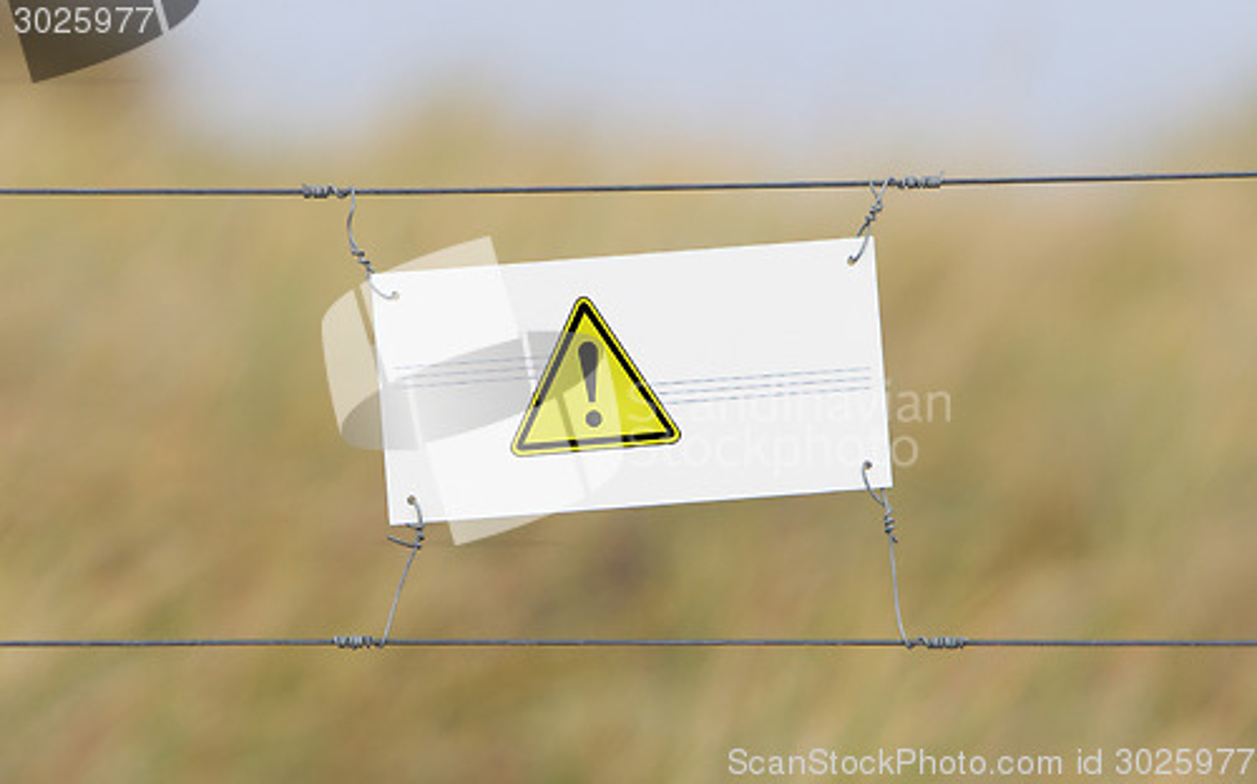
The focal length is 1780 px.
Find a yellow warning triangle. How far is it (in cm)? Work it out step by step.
Position in the image: (592, 395)
Edges: (576, 300), (604, 448)
Size in the image = √((604 - 576)² + (448 - 300)²) = 151 px
True size ≈ 7.1 cm
Depth = focal length · true size / size in the image = 1780 · 7.1 / 151 = 83.7 cm
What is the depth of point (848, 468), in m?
0.847
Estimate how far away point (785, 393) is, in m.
0.844
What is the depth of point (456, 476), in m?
0.844
